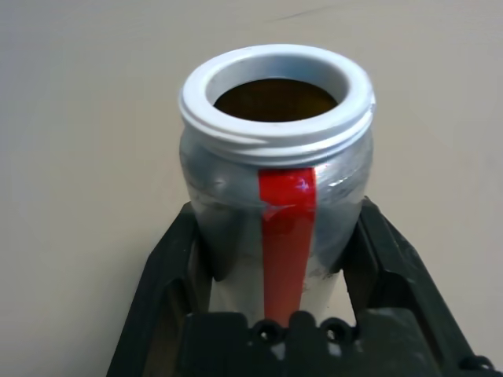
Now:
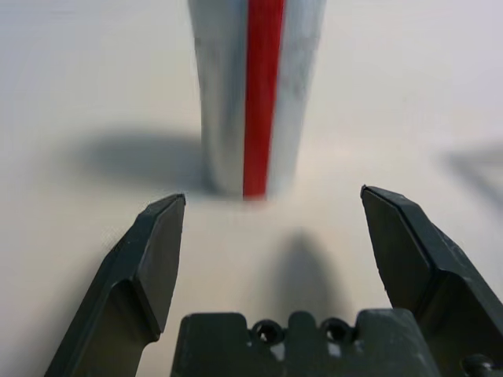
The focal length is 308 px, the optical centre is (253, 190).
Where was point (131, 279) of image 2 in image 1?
on the gripper
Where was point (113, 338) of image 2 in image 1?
on the gripper
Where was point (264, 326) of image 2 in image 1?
on the gripper
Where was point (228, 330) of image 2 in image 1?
on the gripper
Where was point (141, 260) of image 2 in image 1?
on the gripper
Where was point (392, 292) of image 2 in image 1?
on the gripper
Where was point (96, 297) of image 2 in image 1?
on the gripper
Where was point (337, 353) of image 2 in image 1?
on the gripper
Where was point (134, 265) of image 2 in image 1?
on the gripper
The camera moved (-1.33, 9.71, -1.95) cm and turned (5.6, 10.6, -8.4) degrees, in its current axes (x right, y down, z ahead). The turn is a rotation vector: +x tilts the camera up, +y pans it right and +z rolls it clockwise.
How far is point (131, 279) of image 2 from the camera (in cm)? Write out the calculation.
Match in image 1: it moves with the camera, so can't triangulate
Depth by eye ~ 7.5 cm
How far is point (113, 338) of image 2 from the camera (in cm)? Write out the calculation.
Match in image 1: it moves with the camera, so can't triangulate
Depth by eye ~ 7.2 cm
